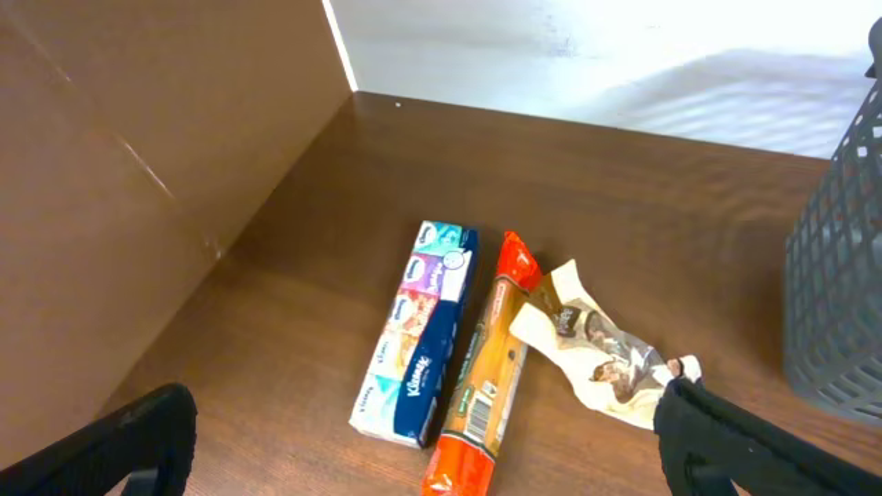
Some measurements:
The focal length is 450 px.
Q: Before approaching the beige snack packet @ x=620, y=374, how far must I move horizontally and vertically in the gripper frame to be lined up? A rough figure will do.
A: It's 7 in to the right and 10 in down in the gripper's frame.
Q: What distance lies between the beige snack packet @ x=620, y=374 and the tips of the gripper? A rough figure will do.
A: The beige snack packet @ x=620, y=374 is 17 in away.
